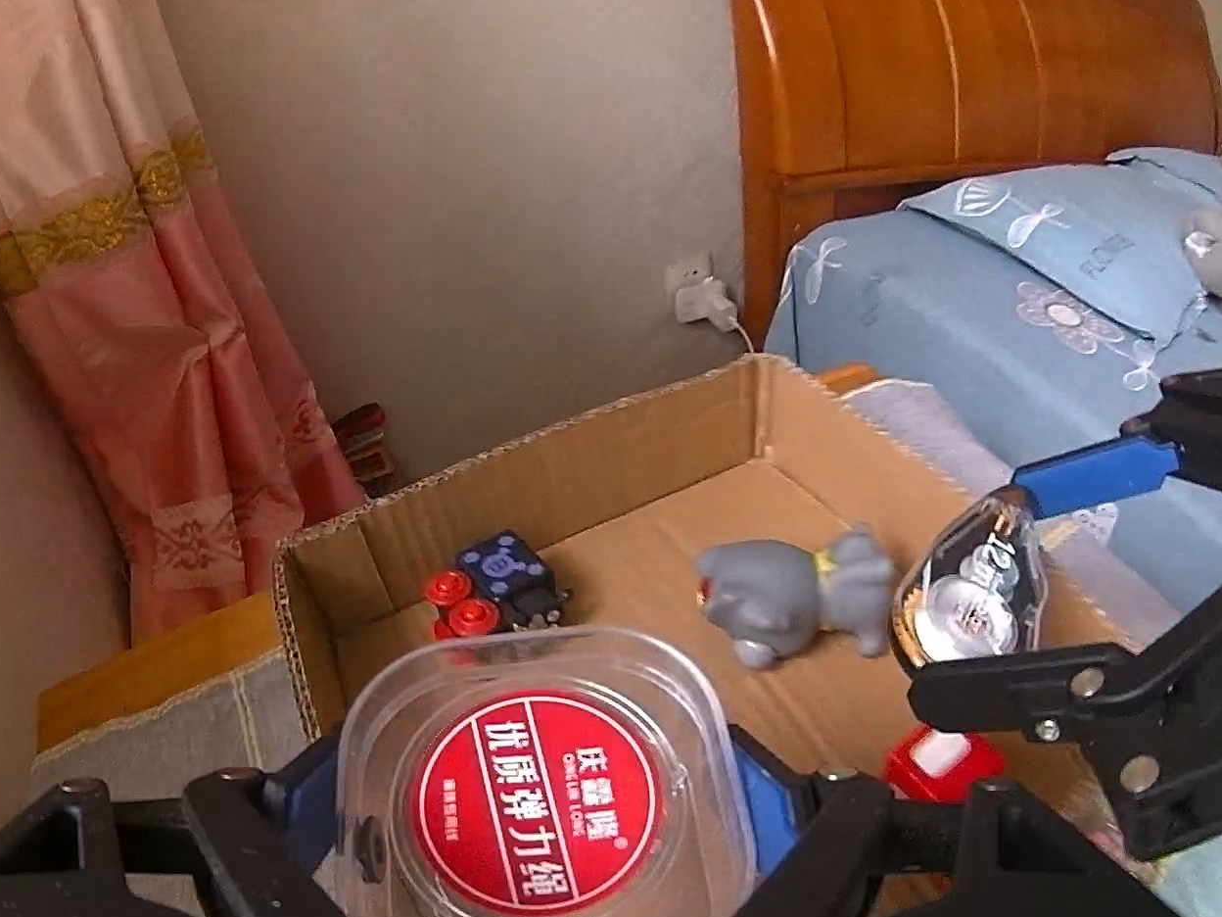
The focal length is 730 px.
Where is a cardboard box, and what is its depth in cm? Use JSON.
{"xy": [623, 491], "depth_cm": 34.9}
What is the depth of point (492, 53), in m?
0.770
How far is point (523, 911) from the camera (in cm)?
10.0
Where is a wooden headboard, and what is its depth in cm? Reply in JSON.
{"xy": [911, 48], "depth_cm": 75.3}
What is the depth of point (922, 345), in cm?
72.0
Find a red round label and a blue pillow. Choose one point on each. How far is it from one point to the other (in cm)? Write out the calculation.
Red round label: pixel (536, 804), depth ~ 10.9 cm
Blue pillow: pixel (1096, 229), depth ~ 67.2 cm
Difference across the image ~ 86.8 cm
Depth difference = 67.2 - 10.9 = 56.3 cm
Distance = sqrt(difference across the image**2 + depth difference**2) = sqrt(86.8**2 + 56.3**2) = 103.5 cm
